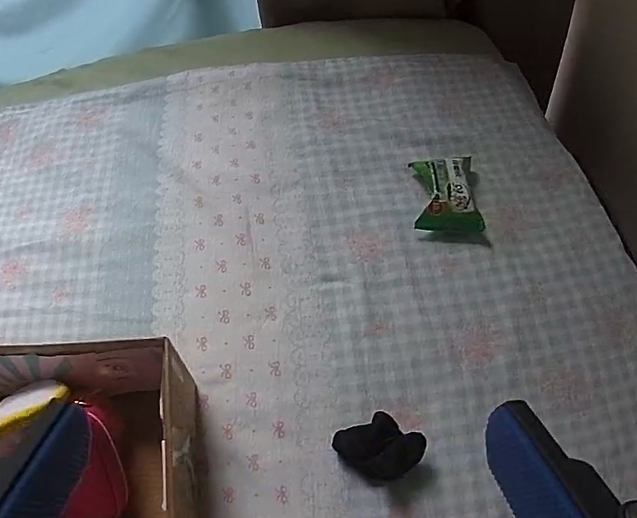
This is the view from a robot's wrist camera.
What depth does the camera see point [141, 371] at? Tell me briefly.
In camera coordinates, point [141, 371] has a depth of 43.8 centimetres.
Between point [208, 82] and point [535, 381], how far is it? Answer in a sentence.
Point [208, 82] lies at a distance from point [535, 381] of about 60.7 centimetres.
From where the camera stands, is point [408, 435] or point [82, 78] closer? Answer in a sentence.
In this photo, of point [408, 435] and point [82, 78], the one closer to the camera is point [408, 435].
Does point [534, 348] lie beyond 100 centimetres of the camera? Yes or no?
no
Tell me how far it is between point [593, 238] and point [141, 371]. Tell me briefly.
The distance of point [593, 238] from point [141, 371] is about 50.8 centimetres.
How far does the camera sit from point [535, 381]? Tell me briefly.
The z-distance from the camera to point [535, 381] is 45.5 centimetres.
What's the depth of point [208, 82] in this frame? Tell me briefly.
The range from the camera to point [208, 82] is 73.3 centimetres.
